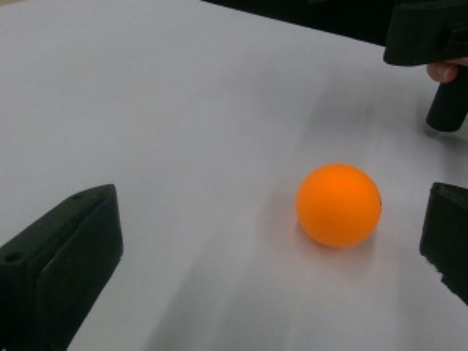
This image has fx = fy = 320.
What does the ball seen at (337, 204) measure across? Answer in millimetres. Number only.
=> 38
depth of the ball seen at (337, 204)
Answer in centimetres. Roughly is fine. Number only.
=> 14
